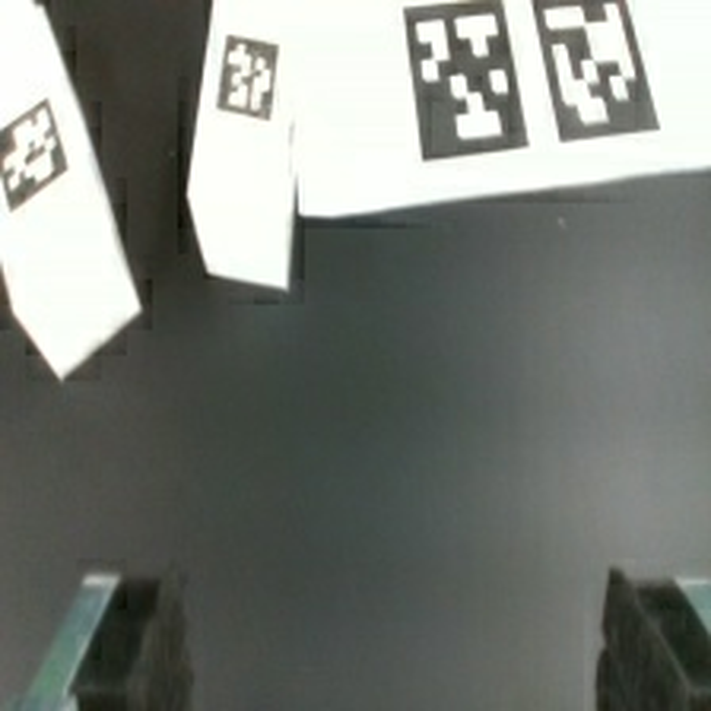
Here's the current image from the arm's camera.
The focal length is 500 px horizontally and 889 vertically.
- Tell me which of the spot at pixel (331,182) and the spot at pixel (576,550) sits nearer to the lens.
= spot at pixel (576,550)
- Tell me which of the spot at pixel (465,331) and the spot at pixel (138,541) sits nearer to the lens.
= spot at pixel (138,541)
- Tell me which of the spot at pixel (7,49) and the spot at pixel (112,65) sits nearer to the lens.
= spot at pixel (7,49)
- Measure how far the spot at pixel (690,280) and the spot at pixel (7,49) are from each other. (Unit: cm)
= 26.4
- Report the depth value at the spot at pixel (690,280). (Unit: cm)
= 20.7
